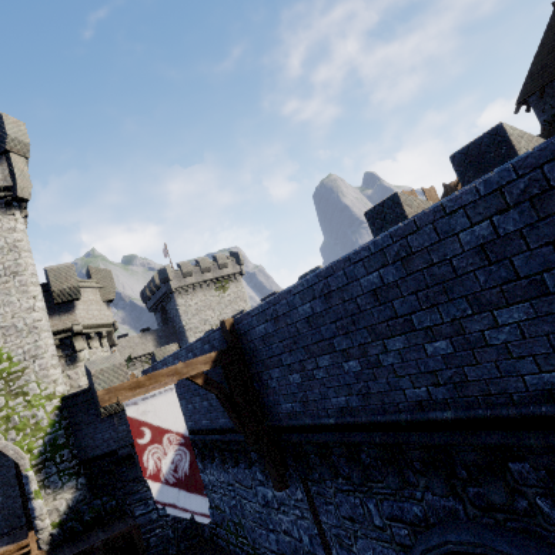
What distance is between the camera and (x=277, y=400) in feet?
33.1

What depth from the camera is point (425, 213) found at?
19.1 ft

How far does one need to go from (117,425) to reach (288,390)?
10.9 metres

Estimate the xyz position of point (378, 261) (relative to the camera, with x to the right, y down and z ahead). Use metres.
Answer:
(1.44, -0.24, 6.69)

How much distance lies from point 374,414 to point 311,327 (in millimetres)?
1815

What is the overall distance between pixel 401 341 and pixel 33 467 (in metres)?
16.3

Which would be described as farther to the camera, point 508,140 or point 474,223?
point 508,140

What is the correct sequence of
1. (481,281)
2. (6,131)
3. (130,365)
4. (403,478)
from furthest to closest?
(130,365), (6,131), (403,478), (481,281)

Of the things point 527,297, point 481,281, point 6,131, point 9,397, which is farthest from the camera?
point 6,131

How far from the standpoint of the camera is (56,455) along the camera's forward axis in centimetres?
1751

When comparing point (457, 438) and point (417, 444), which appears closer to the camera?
point (457, 438)

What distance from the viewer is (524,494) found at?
6.23m

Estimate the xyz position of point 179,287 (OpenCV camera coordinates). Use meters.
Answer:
(-12.21, 1.13, 55.60)

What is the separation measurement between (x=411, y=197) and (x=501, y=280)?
6.90 metres

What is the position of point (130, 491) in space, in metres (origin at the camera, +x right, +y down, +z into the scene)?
(-5.76, 8.28, 17.89)

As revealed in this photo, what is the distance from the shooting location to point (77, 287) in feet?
75.8

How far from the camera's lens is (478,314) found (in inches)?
219

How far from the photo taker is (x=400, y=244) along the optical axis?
6.29 m

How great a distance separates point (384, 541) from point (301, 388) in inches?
122

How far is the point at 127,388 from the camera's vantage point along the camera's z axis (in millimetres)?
9566

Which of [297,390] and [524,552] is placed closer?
[524,552]

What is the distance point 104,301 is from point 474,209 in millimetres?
24232

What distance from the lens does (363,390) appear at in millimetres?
7635
